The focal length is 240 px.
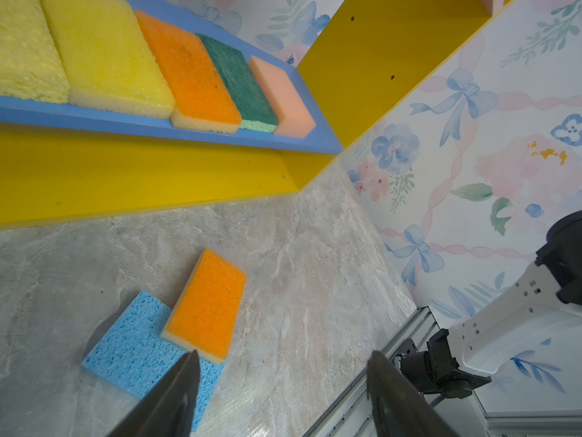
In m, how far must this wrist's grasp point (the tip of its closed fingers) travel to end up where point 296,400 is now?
0.30

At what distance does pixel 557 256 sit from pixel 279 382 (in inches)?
14.44

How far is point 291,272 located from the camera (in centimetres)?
43.7

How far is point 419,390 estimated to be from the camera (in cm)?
46.1

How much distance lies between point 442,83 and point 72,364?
3.057 feet

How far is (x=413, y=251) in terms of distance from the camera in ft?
2.55

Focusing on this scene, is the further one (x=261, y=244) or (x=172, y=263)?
(x=261, y=244)

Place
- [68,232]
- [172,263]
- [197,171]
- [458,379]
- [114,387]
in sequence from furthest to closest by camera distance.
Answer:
[458,379], [197,171], [172,263], [68,232], [114,387]

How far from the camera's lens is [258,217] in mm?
448

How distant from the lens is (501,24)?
628mm

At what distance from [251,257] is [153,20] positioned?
294 millimetres

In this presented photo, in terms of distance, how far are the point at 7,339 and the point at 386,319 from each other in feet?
1.99

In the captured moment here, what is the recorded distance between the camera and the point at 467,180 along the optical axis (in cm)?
67.9

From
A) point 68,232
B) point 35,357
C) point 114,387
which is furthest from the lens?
point 68,232

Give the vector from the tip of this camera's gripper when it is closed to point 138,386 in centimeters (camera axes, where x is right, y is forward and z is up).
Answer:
(-13.8, 12.4, -9.2)

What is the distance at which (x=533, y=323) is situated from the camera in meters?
0.32

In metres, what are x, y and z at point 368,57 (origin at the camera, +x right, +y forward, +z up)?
(0.132, 0.433, 0.259)

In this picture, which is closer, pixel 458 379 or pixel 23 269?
pixel 23 269

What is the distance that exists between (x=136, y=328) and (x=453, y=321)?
31.55 inches

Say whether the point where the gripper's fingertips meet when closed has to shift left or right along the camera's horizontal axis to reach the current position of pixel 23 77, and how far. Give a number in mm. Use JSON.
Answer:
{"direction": "left", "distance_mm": 153}

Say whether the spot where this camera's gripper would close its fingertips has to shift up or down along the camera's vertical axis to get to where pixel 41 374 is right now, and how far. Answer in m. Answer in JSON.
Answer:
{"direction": "down", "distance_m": 0.067}

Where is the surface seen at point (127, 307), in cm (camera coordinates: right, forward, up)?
(-16.7, 24.0, -8.4)

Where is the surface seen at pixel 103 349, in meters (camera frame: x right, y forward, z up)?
(-0.170, 0.213, -0.111)

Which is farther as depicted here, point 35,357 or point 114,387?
point 114,387

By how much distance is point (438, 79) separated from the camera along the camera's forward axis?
0.72m

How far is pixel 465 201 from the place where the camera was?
0.69 metres

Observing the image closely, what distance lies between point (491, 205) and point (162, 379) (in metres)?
0.80
